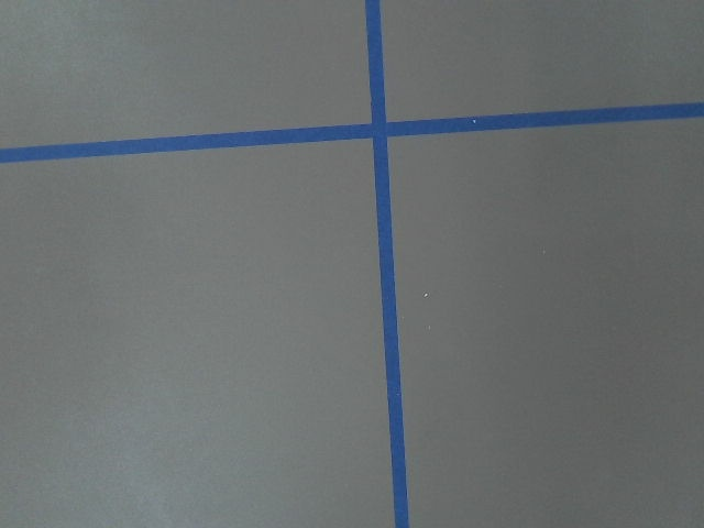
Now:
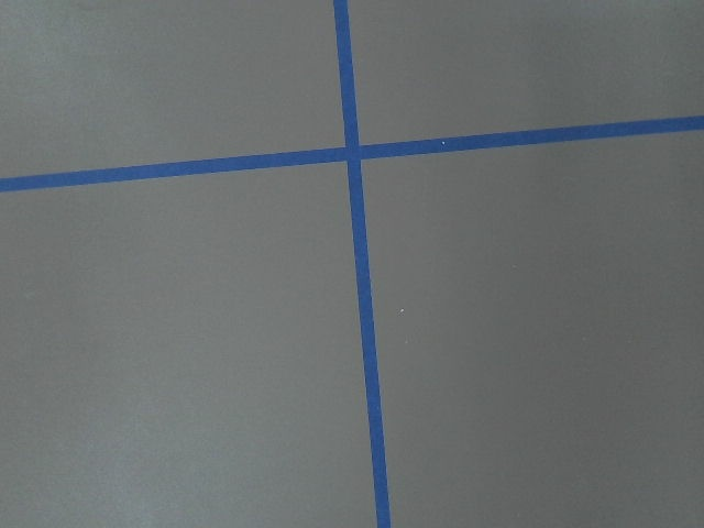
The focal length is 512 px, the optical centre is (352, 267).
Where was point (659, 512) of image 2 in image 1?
[682, 506]
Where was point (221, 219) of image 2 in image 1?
[240, 196]
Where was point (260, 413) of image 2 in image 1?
[276, 396]
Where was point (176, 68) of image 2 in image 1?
[196, 36]
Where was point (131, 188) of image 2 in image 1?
[147, 161]
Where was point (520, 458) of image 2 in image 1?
[542, 448]
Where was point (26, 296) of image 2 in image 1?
[37, 271]
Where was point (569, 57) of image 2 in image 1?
[607, 35]
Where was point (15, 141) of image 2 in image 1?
[27, 109]
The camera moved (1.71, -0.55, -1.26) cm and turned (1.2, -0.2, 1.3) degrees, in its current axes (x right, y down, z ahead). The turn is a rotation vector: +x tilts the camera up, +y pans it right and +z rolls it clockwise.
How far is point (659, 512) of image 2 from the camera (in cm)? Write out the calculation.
In image 1: (682, 506)
Lens distortion: small
Without the rotation = (682, 506) rotated by (-1.2, 0.2, -1.3) degrees = (693, 512)
Shift in x = 693 - 659 = 34 px
Pixels from centre = 693 - 352 = 341 px
Depth = (focal length * move right - pixels from centre * move ahead) / shift = (512 * 1.71 - 341 * (-1.26)) / 34 = (875.52 - (-429.66)) / 34 = 1305.18 / 34 = 38.4 cm
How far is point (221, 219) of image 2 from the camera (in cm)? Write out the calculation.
In image 1: (240, 196)
Lens distortion: small
Without the rotation = (240, 196) rotated by (-1.2, 0.2, -1.3) degrees = (241, 209)
Shift in x = 241 - 221 = 20 px
Pixels from centre = 241 - 352 = -111 px
Depth = (focal length * move right - pixels from centre * move ahead) / shift = (512 * 1.71 - (-111) * (-1.26)) / 20 = (875.52 - 139.86) / 20 = 735.66 / 20 = 36.8 cm
